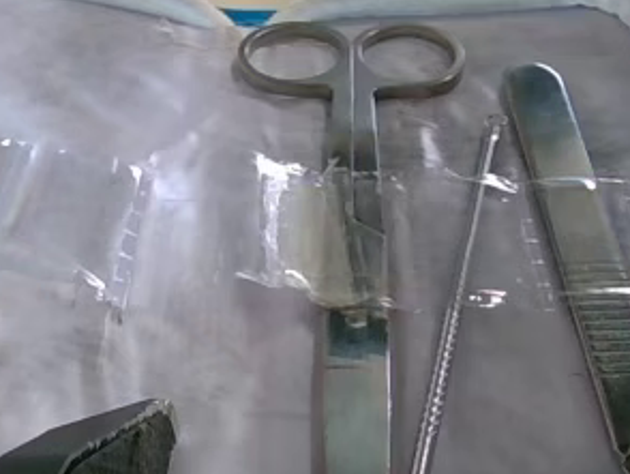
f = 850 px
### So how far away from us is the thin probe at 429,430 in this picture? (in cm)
Looking through the camera, the thin probe at 429,430 is about 10.1 centimeters away.

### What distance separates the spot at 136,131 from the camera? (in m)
The spot at 136,131 has a depth from the camera of 0.147 meters.

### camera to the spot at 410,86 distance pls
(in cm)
The spot at 410,86 has a depth from the camera of 15.5 centimeters.

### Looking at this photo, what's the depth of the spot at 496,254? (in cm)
The spot at 496,254 appears at a camera distance of 12.2 centimeters.

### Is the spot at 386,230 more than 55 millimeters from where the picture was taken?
Yep

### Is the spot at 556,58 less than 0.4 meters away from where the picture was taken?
Yep

